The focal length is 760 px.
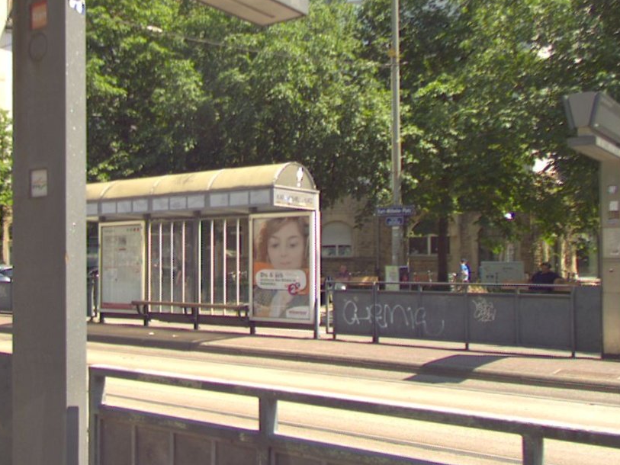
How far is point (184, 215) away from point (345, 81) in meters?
13.8

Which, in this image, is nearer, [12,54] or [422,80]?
[12,54]

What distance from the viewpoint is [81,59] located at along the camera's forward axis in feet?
8.43

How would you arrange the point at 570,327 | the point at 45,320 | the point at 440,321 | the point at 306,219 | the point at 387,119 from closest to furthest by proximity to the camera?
1. the point at 570,327
2. the point at 440,321
3. the point at 306,219
4. the point at 45,320
5. the point at 387,119

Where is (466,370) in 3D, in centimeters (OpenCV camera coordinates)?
(184, 164, 994)

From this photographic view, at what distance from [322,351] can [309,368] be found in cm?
73

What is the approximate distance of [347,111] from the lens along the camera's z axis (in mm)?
22697

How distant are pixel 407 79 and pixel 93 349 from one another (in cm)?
1763

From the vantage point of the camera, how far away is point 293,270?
1330 cm

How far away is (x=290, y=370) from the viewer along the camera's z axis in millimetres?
10557

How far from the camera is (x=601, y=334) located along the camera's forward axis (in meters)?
11.1

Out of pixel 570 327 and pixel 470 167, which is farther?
pixel 470 167

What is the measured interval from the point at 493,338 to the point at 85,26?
32.9 feet

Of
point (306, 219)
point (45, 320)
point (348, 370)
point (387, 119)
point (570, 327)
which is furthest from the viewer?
point (387, 119)

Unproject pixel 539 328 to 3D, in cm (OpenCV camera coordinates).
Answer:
(307, 129, 1148)

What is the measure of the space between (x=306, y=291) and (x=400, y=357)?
2841 millimetres

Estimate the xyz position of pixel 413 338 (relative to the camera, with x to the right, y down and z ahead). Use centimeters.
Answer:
(153, 157, 1227)

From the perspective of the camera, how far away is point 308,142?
23.1m

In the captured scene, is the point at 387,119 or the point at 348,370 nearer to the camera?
the point at 348,370

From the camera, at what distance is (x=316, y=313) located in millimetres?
13086

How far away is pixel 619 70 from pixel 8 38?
64.7ft

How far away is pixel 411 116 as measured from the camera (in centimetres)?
2520

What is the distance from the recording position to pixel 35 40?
2624 millimetres
